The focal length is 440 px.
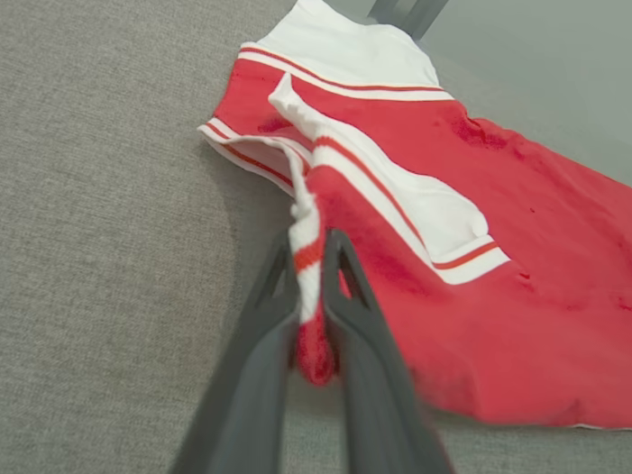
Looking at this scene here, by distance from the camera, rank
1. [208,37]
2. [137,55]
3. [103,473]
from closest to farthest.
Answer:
[103,473]
[137,55]
[208,37]

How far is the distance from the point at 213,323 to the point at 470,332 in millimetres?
118

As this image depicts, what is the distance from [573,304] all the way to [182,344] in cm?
22.9

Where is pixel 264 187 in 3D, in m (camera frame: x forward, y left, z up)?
(0.217, 0.026, 0.025)

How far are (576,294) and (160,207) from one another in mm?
248

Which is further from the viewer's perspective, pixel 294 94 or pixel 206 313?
pixel 294 94

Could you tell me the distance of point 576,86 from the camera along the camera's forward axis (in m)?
0.770

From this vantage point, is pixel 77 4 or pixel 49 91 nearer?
pixel 49 91

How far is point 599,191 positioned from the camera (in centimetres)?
36.7

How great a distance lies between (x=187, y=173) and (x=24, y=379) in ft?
0.345

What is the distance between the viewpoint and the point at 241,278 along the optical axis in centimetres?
18.9

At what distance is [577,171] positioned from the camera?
36.9 centimetres

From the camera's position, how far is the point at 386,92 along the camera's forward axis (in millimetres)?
297

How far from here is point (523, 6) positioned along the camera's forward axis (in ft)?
2.131

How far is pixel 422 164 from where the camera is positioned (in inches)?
10.96

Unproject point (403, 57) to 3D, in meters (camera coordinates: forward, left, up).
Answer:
(0.328, -0.066, 0.136)

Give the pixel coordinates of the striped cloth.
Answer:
(307, 268)

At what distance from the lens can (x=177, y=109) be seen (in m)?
0.219
